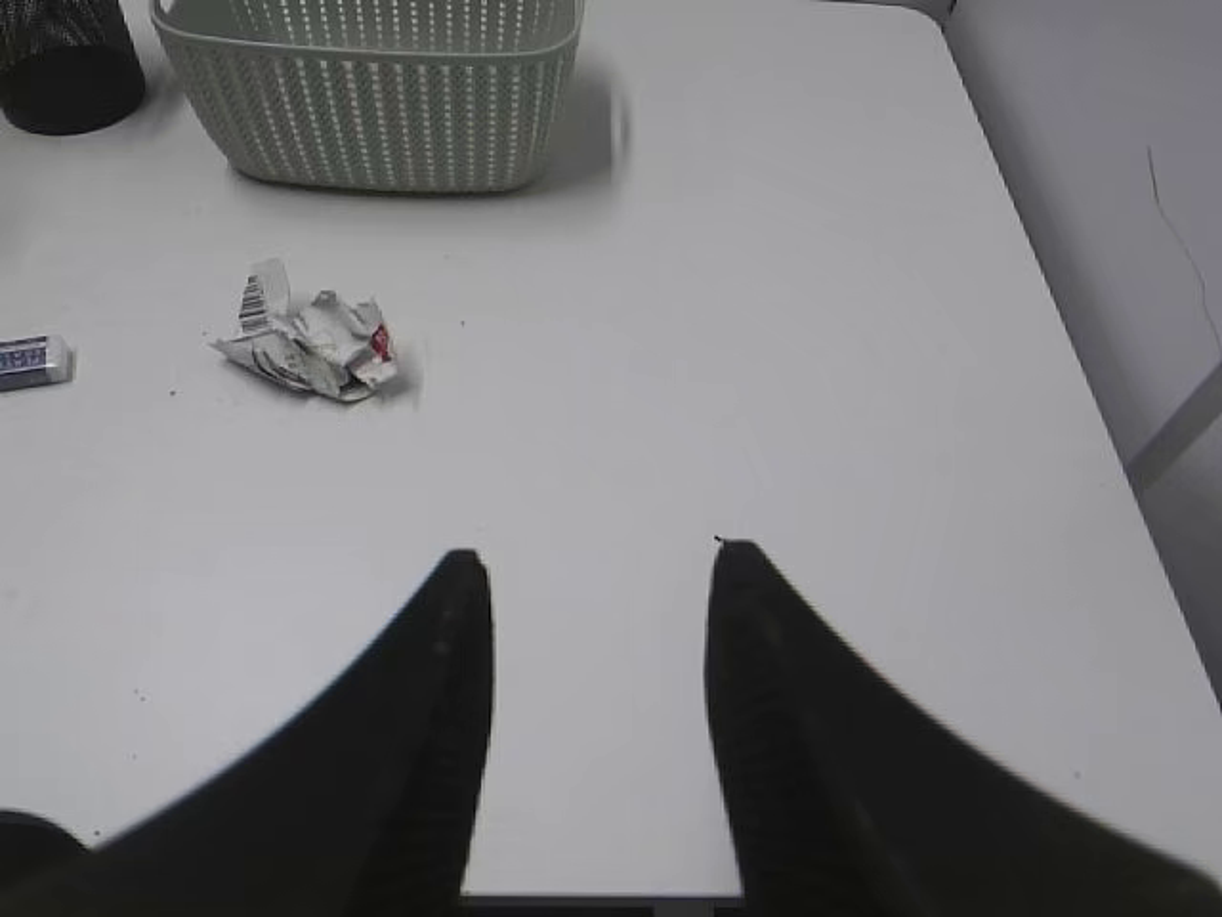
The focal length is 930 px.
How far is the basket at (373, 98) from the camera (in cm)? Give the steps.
True span ≈ 18.3 cm
Edges: (188, 97), (564, 97)
Apparent span = 564 − 188 = 376 px
Distance from the camera = focal length × true span / apparent span = 930 × 18.3 / 376 = 45.3 cm
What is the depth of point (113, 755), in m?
0.320
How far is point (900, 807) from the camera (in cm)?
6.7
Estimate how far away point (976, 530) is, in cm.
39.9
